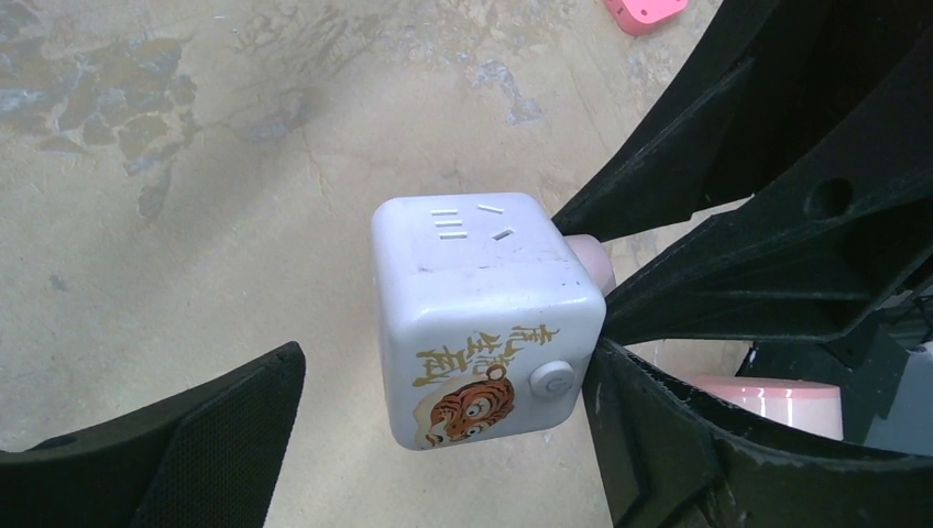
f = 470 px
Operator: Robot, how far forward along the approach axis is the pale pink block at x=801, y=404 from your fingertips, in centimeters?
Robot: 3.4
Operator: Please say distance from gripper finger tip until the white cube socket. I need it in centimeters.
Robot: 4.2
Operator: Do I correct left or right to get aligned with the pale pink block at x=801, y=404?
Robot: right
